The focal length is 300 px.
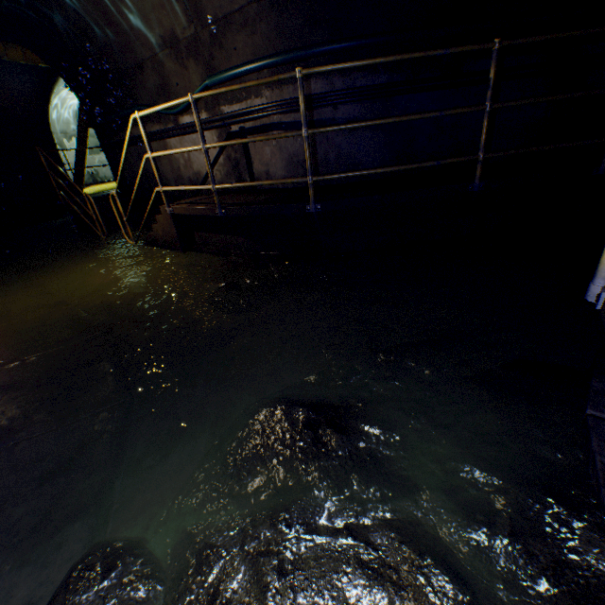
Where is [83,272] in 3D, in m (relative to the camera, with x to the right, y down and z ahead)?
(-4.01, -0.55, 5.54)

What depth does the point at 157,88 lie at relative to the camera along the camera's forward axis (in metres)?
5.64

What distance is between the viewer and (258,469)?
5.04ft

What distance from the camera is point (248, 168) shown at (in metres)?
5.22

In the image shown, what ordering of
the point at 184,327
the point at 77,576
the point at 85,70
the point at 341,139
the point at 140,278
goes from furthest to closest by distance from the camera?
the point at 85,70 → the point at 140,278 → the point at 341,139 → the point at 184,327 → the point at 77,576

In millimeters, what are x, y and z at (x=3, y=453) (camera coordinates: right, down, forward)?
(-1807, 911, 1827)

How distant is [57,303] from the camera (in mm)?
4027

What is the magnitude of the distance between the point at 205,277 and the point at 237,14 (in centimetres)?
352

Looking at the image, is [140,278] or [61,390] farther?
[140,278]

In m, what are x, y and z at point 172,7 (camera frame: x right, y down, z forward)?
(-1.89, -4.30, 4.41)

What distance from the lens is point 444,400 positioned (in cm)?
187

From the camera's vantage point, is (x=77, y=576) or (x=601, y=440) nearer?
(x=77, y=576)

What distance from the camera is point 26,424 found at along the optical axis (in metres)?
2.03

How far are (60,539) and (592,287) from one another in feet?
8.57

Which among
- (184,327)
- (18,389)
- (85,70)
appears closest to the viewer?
(18,389)

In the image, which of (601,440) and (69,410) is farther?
(69,410)

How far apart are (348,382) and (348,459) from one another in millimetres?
717

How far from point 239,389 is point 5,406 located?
1661mm

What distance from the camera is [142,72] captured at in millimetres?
5641

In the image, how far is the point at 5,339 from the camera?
3090 mm

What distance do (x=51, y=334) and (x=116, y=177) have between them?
6777 millimetres

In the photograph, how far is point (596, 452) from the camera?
1.31 meters

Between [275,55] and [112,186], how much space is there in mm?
16064
